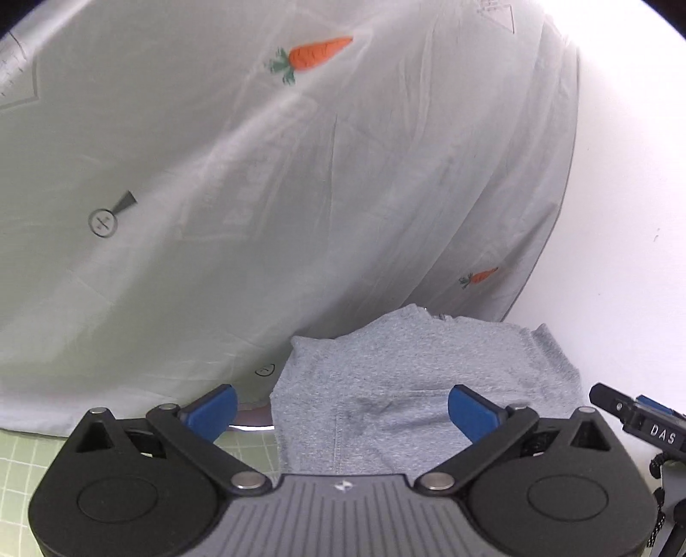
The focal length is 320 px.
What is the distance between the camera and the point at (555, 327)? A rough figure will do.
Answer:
0.35 m
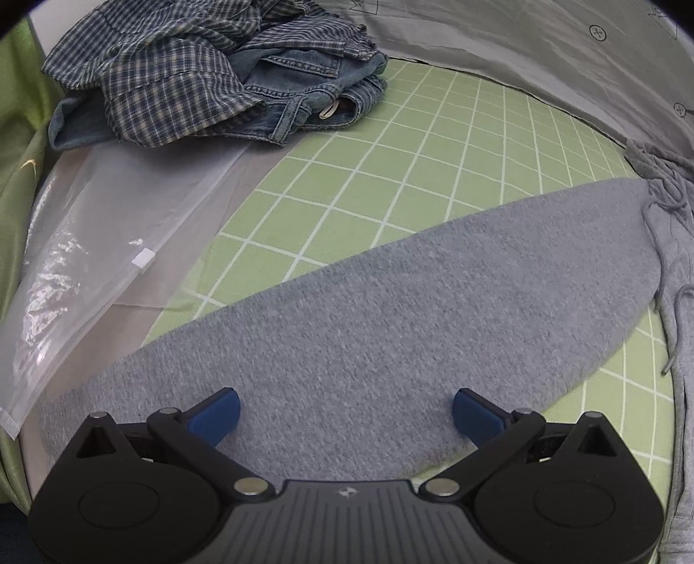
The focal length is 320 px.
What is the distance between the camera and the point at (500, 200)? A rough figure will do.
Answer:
0.23 m
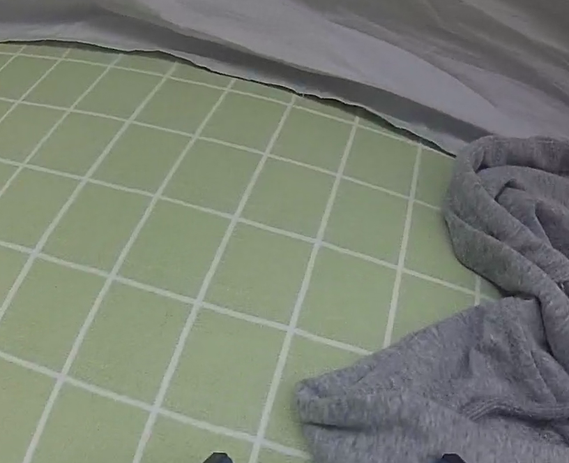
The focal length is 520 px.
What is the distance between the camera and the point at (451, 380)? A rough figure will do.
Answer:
0.18 m
